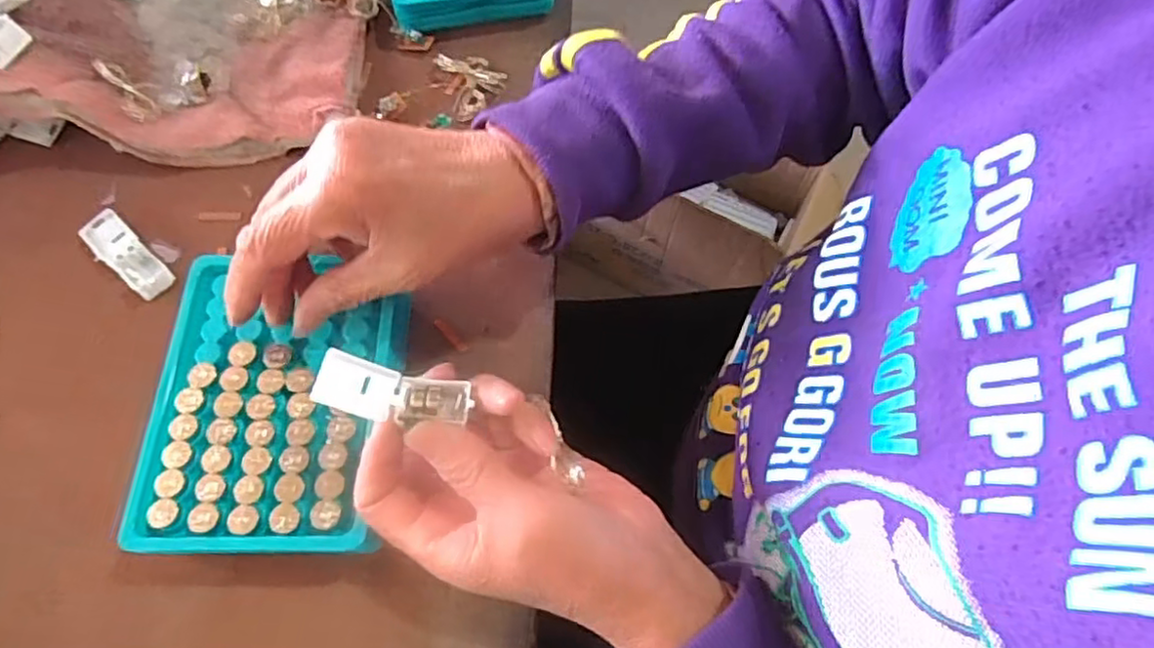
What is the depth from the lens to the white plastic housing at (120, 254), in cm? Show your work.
Edges: (91, 219), (162, 293)
Physical size parallel to the image plane: about 5.3 cm
Apparent size = sqrt((162 - 91)^2 + (293 - 219)^2) = 103 px
Focal length: about 670 px
Distance = focal length * physical size / apparent size = 670 * 5.3 / 103 = 34.5 cm
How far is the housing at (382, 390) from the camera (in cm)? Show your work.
Edges: (315, 376), (469, 413)
Physical size parallel to the image plane: about 5.7 cm
Apparent size = sqrt((469 - 315)^2 + (413 - 376)^2) = 158 px
Distance = focal length * physical size / apparent size = 670 * 5.7 / 158 = 24.2 cm
